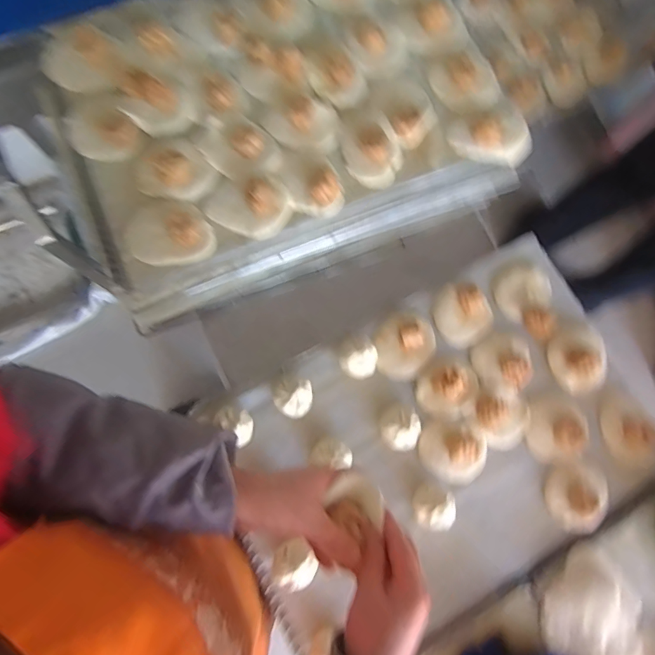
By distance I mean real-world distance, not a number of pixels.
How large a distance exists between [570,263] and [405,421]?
42.11 inches

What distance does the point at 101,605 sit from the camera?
0.775 feet

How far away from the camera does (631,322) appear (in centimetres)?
160.4

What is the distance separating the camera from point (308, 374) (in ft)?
2.023

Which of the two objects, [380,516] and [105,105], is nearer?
[380,516]

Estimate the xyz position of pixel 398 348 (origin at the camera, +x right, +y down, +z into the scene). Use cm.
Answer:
(10.3, 3.0, 61.6)

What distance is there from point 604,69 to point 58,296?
165.9cm

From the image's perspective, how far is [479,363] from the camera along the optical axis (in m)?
0.633

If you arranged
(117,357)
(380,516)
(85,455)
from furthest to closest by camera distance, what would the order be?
(117,357) → (380,516) → (85,455)

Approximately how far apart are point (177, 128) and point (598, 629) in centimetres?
86.3

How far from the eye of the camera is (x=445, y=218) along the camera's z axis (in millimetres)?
697

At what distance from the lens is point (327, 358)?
24.37 inches

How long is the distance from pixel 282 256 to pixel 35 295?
1.216m

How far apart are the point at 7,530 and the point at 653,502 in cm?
75.3

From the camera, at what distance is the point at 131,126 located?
55.8 centimetres

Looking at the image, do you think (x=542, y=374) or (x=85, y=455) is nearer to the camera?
(x=85, y=455)

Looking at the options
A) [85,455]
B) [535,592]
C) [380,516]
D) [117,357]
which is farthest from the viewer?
[117,357]

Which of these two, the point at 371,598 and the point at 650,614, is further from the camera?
the point at 650,614

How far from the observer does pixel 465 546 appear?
59.5 cm

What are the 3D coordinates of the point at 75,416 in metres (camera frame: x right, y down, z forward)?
(-0.202, 0.071, 0.342)

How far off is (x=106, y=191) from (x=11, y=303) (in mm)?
1170

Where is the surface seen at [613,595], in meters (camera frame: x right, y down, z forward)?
(0.379, 0.355, 0.565)

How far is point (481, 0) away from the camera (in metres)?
0.949
